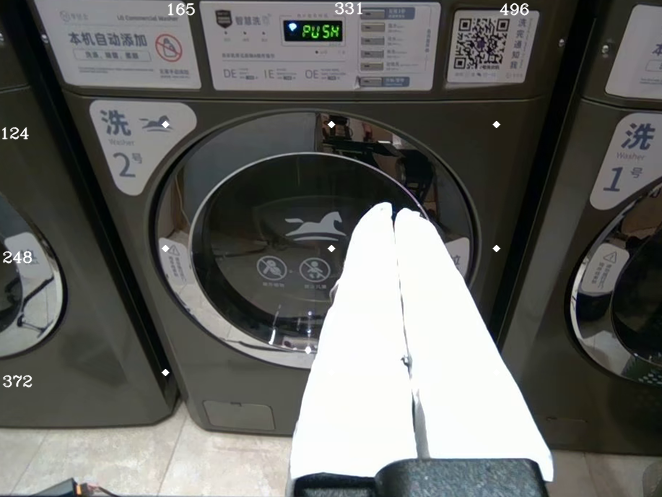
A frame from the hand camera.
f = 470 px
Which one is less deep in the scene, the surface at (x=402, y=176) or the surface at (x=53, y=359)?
surface at (x=402, y=176)

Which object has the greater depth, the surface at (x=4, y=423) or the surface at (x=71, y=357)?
surface at (x=4, y=423)

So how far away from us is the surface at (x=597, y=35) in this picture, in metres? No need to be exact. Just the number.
0.58

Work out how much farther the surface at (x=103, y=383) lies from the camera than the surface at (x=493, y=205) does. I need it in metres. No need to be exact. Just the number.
0.36

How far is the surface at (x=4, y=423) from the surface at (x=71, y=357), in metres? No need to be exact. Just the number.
0.38

